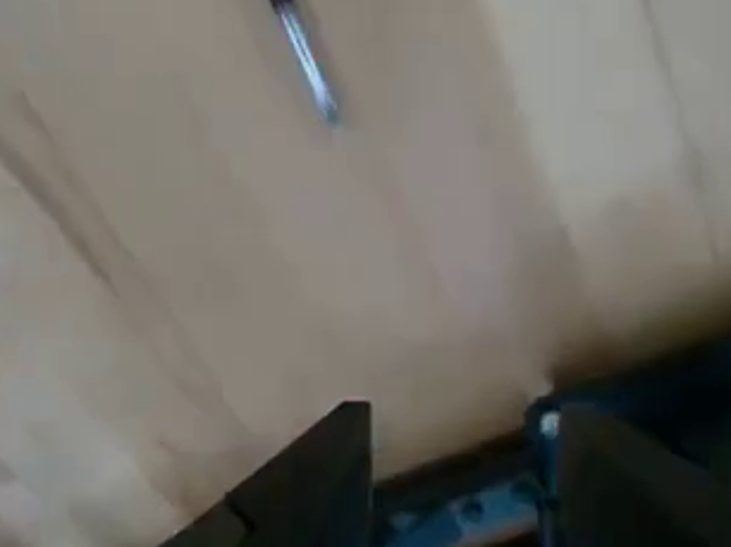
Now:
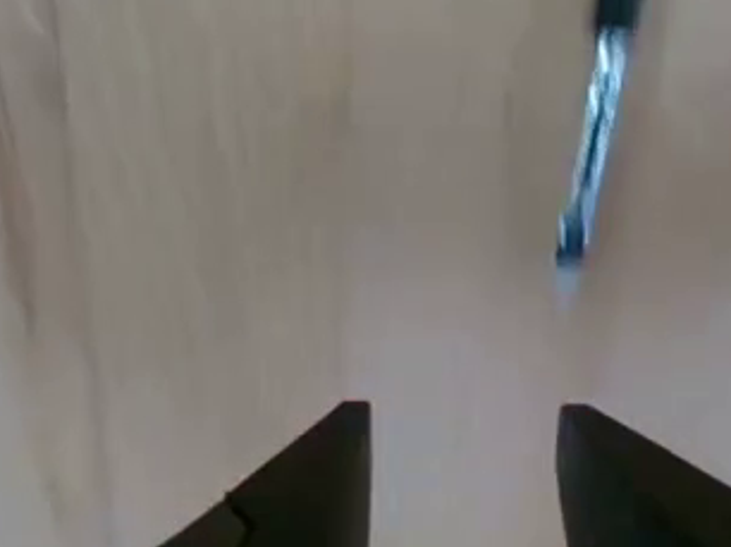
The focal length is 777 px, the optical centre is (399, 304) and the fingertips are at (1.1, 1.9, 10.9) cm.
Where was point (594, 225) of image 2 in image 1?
[335, 100]
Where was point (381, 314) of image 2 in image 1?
[267, 196]
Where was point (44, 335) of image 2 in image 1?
[123, 292]
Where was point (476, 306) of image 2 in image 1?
[306, 166]
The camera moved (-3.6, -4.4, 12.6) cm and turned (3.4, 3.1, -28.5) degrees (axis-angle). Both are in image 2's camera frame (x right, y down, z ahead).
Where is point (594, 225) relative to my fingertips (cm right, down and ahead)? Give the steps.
Match in image 1: (335, 100)
Lens distortion: small
Without the rotation = (335, 100) rotated by (-3.4, -3.1, 28.5) degrees = (388, 131)
Parallax in x = 388 − 594 = -206 px
Pixels from centre = 388 − 399 = -11 px
Depth = (focal length × move right − pixels from centre × move ahead) / parallax = (777 × (-3.6) − (-11) × 12.6) / (-206) = (-2797.2 − (-138.6)) / (-206) = -2658.6 / (-206) = 12.9 cm
Right of the camera = (x − centre x) × depth / focal length = (594 − 399) × 12.9 / 777 = 3.2 cm
Down from the camera = (y − centre y) × depth / focal length = (225 − 304) × 12.9 / 777 = -1.3 cm
From the fingertips = (right, down, depth) − fingertips = (3.2, -1.3, 12.9) − (1.1, 1.9, 10.9) = (2.1, -3.2, 2.0) cm
Between the fingers? no
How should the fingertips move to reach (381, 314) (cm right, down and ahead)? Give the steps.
Match in image 1: (267, 196)
Lens distortion: small
Without the rotation = (267, 196) rotated by (-3.4, -3.1, 28.5) degrees = (283, 180)
Parallax in y = 180 − 314 = -134 px
Pixels from centre = 180 − 304 = -124 px
Depth = (focal length × move down − pixels from centre × move ahead) / parallax = (777 × (-4.4) − (-124) × 12.6) / (-134) = (-3418.8 − (-1562.4)) / (-134) = -1856.4 / (-134) = 13.9 cm
Right of the camera = (x − centre x) × depth / focal length = (381 − 399) × 13.9 / 777 = -0.3 cm
Down from the camera = (y − centre y) × depth / focal length = (314 − 304) × 13.9 / 777 = 0.2 cm
From the fingertips = (right, down, depth) − fingertips = (-0.3, 0.2, 13.9) − (1.1, 1.9, 10.9) = (-1.4, -1.7, 3.0) cm
Between the fingers? no
